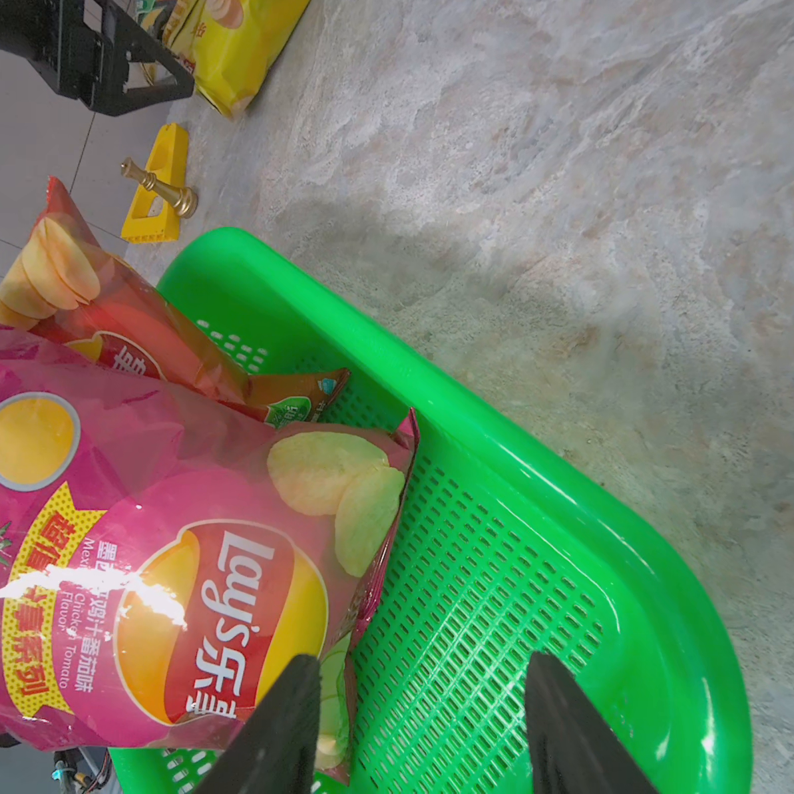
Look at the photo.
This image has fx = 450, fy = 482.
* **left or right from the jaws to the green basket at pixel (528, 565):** right
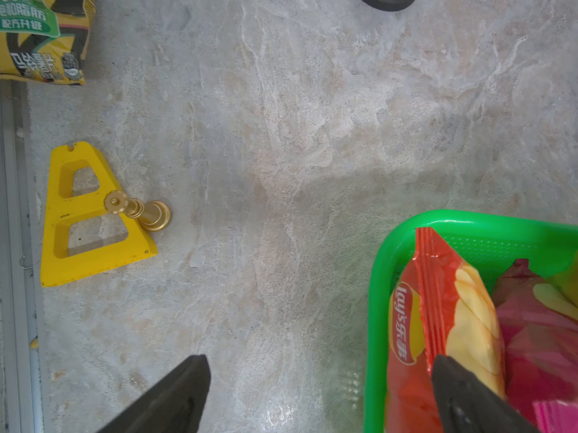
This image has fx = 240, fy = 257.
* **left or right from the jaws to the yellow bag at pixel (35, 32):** left
